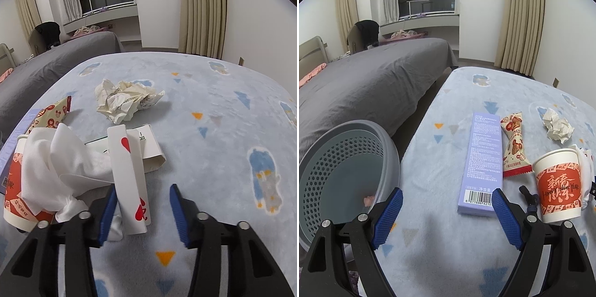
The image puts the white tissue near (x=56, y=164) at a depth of 4 inches.
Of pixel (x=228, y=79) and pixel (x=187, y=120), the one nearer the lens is pixel (x=187, y=120).
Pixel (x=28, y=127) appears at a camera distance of 6 inches.
